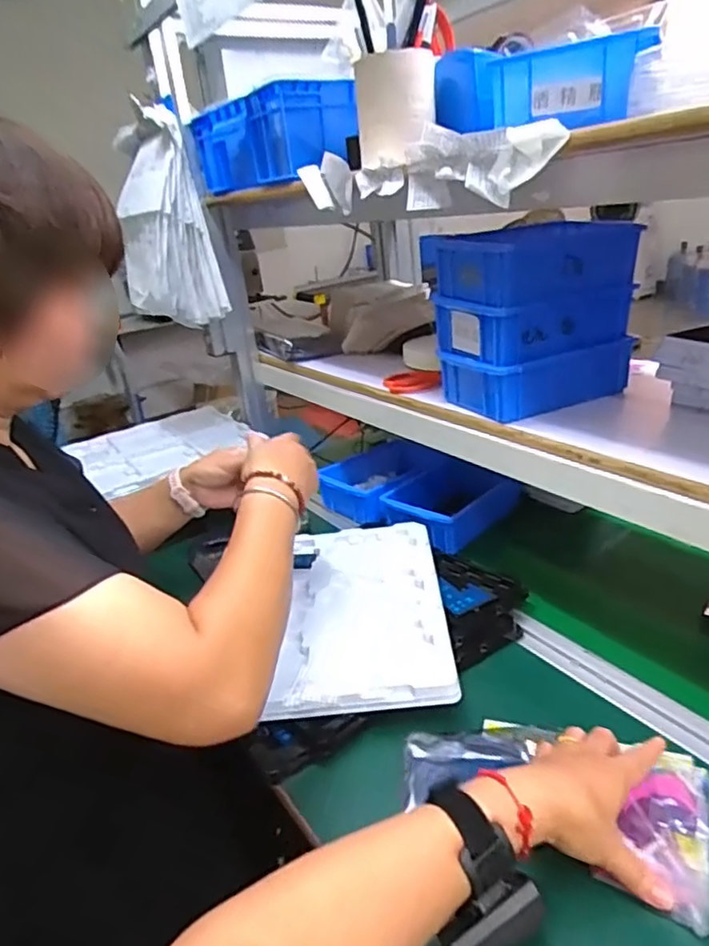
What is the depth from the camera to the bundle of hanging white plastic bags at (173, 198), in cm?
95.7
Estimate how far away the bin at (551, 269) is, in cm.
66.9
